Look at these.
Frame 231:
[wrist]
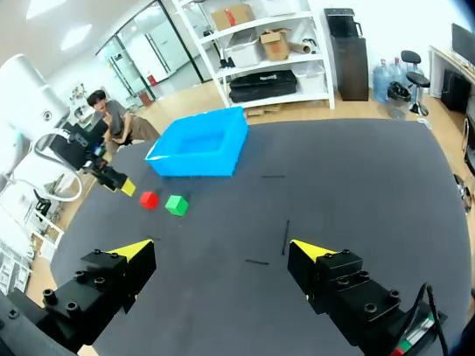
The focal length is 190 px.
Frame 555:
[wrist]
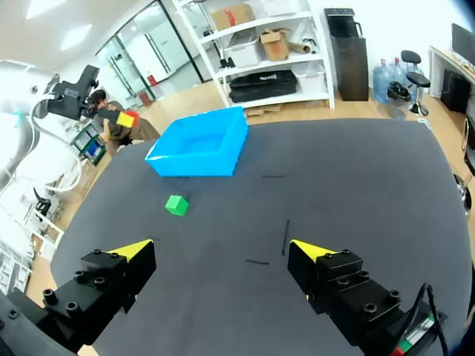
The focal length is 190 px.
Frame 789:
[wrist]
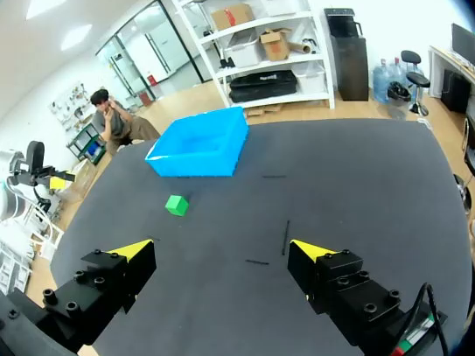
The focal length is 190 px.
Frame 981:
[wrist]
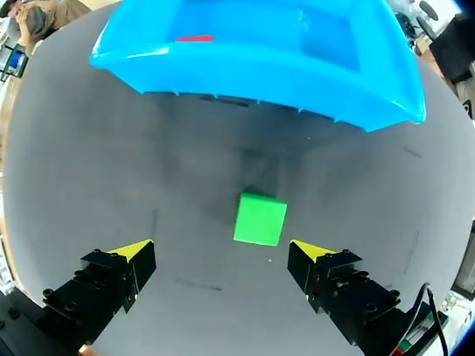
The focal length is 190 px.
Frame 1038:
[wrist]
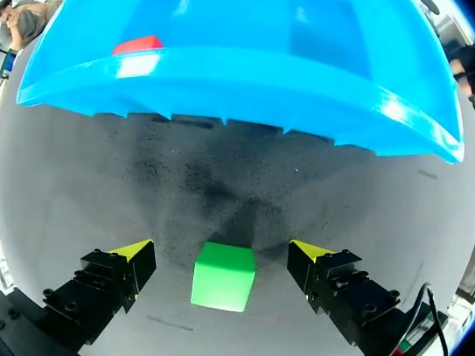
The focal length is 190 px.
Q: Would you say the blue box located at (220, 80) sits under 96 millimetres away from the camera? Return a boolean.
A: true
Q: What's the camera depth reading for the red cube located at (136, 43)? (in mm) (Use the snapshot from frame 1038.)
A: 70
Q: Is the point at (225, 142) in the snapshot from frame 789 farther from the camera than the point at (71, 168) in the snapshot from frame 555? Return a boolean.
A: false
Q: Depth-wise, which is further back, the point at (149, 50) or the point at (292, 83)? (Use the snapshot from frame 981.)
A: point at (292, 83)
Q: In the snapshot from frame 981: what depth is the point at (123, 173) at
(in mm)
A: 146
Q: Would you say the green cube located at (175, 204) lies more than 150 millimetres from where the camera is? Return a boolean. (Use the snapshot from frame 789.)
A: true
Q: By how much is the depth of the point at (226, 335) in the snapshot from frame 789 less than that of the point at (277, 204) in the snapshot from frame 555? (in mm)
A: 120
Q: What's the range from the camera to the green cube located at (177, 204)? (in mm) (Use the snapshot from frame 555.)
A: 348
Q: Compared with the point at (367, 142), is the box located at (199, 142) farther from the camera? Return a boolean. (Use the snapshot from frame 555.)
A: true
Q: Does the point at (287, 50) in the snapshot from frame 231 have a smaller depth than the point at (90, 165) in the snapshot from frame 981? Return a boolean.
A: false
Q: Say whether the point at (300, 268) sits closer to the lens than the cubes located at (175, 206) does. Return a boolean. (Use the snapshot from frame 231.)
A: true
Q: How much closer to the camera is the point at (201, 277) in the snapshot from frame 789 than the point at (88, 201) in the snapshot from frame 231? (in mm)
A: 306
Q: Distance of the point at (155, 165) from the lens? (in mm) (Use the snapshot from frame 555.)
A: 433
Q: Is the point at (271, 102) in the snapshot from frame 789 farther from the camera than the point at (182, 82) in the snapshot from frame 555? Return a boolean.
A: false
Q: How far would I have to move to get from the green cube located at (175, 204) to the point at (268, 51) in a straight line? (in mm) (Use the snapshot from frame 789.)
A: 1521
